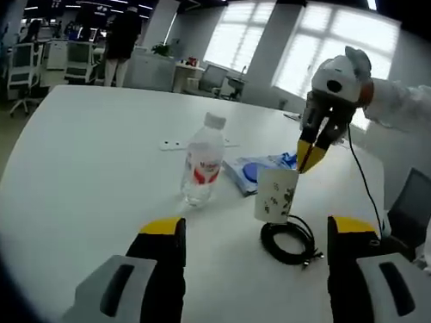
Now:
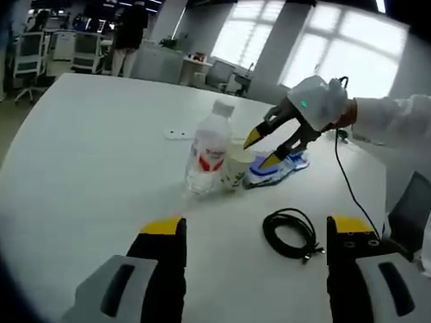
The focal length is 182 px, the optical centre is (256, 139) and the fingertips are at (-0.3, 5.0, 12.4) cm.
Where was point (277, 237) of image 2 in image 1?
[275, 245]
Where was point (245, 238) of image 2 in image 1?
[243, 246]
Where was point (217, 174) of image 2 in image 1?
[212, 186]
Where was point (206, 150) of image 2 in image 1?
[201, 163]
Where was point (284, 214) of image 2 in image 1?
[282, 220]
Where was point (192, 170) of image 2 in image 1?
[187, 182]
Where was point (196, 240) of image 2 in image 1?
[194, 249]
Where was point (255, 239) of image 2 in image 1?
[253, 246]
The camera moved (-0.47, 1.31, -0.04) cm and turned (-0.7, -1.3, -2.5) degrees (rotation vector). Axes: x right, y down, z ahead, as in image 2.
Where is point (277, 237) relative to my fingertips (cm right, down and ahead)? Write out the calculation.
In image 1: (275, 245)
Lens distortion: too large to triangulate
Depth: about 27.9 cm
Right of the camera: about 3.6 cm
Down from the camera: about 16.9 cm
From the fingertips = (right, down, depth) - fingertips = (3.6, 16.9, 27.9) - (-0.3, 5.0, 12.4) = (3.9, 11.9, 15.5) cm
Between the fingers? no
